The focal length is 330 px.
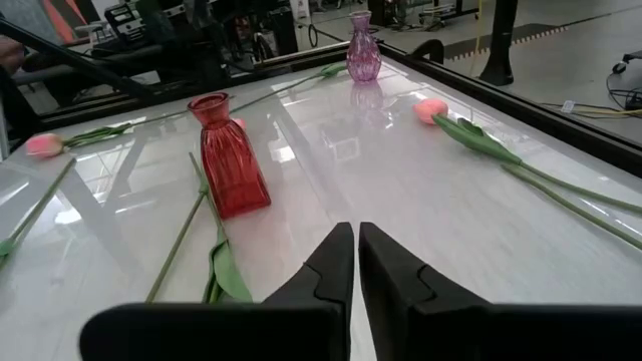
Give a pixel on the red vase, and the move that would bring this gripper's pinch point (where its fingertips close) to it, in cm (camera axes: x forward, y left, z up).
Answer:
[230,155], offset (18.8, 9.8, 4.3)

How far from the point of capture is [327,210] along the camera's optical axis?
0.307 m

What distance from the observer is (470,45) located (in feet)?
11.736

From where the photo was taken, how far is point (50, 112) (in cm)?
65.7

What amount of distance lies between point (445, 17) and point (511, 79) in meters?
2.619

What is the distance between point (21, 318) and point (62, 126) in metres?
0.527

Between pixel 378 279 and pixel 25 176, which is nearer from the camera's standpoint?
pixel 378 279

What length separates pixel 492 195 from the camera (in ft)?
0.957

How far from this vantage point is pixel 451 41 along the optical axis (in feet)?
12.454

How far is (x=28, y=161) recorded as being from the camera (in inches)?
19.66

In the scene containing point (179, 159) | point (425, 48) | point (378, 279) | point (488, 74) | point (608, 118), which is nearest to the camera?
point (378, 279)

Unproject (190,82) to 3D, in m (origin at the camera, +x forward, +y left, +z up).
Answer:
(0.685, 0.287, 0.213)

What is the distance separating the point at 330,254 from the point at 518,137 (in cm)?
36.1

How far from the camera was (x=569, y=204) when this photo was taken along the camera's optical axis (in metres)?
0.266

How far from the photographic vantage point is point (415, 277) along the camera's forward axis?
0.222 feet

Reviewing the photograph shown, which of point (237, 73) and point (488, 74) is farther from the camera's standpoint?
point (488, 74)

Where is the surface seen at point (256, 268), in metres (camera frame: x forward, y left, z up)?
(0.261, 0.055, -0.068)

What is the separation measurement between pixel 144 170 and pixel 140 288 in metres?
0.209
